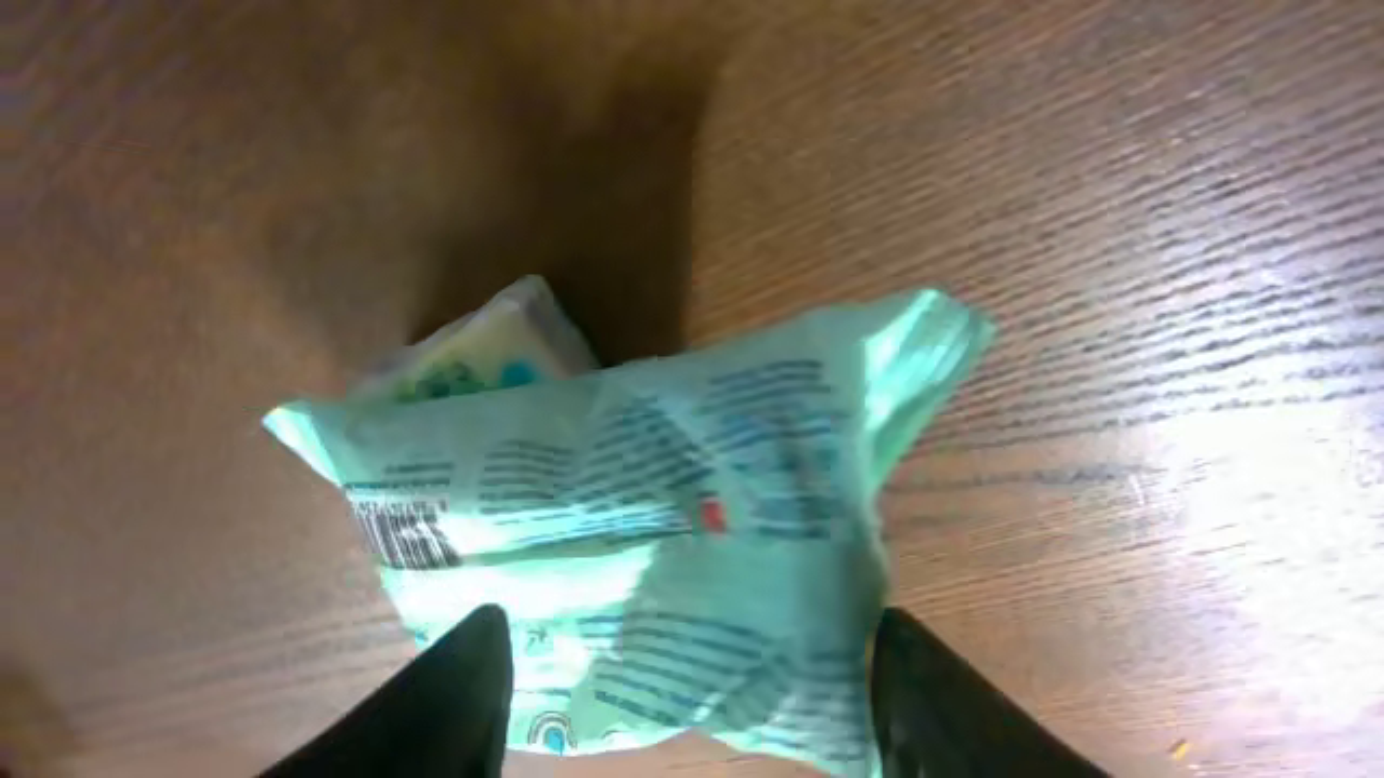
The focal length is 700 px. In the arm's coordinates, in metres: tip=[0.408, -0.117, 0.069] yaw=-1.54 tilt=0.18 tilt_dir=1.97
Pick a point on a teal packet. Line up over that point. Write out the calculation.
Teal packet: at (651, 519)
Spot straight below the gripper: (686, 633)
Error right in the image ≈ -0.007 m
Error up in the image ≈ 0.011 m
Image right, in the arm's axes = (cos(yaw), sin(yaw)) = (cos(-1.54), sin(-1.54)) = (0.031, -1.000)
Image up, in the arm's axes = (-sin(yaw), cos(yaw)) = (1.000, 0.031)
Move = error right × image right + error up × image up = -0.007 × (0.031, -1.000) + 0.011 × (1.000, 0.031) = (0.011, 0.007) m
Target = tip + move = (0.408, -0.117) + (0.011, 0.007) = (0.419, -0.110) m
Distance to move = √(0.011² + 0.007²) = 0.013 m
Lined up before moving (within 0.02 m)? 0.013 < 0.02, so yes
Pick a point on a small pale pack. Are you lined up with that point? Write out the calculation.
Small pale pack: at (487, 346)
Spot straight below the gripper: (686, 633)
Error right in the image ≈ -0.046 m
Error up in the image ≈ 0.019 m
Image right, in the arm's axes = (cos(yaw), sin(yaw)) = (cos(-1.54), sin(-1.54)) = (0.031, -1.000)
Image up, in the arm's axes = (-sin(yaw), cos(yaw)) = (1.000, 0.031)
Move = error right × image right + error up × image up = -0.046 × (0.031, -1.000) + 0.019 × (1.000, 0.031) = (0.018, 0.047) m
Target = tip + move = (0.408, -0.117) + (0.018, 0.047) = (0.426, -0.070) m
Distance to move = √(0.018² + 0.047²) = 0.050 m
Lined up (within 0.02 m)? 0.050 ≥ 0.02, so no
